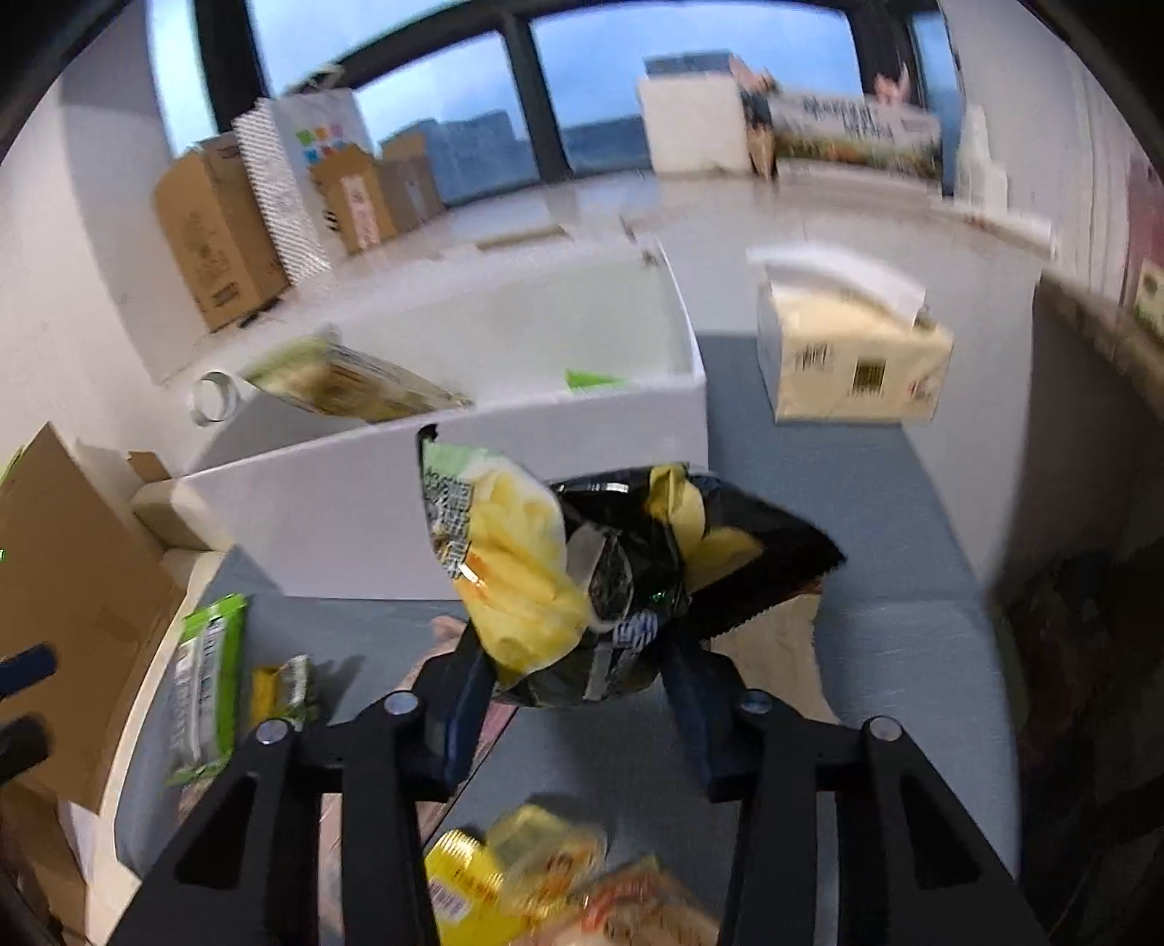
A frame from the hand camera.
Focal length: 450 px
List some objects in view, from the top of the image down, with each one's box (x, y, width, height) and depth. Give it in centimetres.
- cardboard box: [380, 131, 65, 92], 61.7 cm
- cardboard box: [310, 146, 131, 108], 59.5 cm
- white foam box: [186, 241, 521, 359], 34.1 cm
- white box: [752, 245, 201, 177], 23.0 cm
- white tape roll: [190, 370, 51, 57], 52.1 cm

